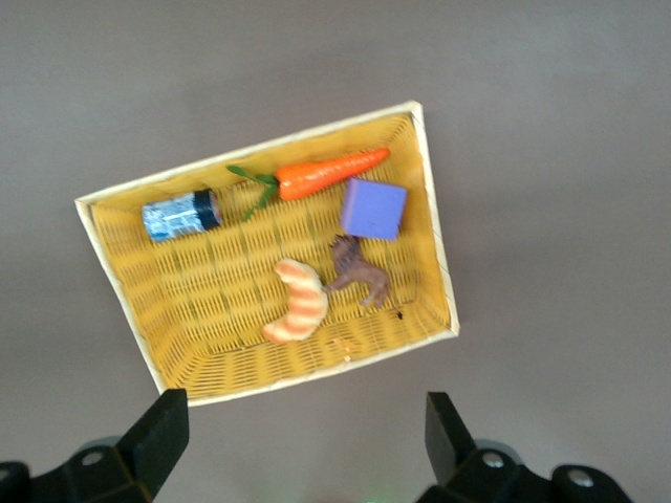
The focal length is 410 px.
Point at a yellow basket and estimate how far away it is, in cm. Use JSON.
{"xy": [199, 293], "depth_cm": 52.2}
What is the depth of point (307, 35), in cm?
46.8
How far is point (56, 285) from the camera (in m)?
0.512
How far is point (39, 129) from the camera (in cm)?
46.8
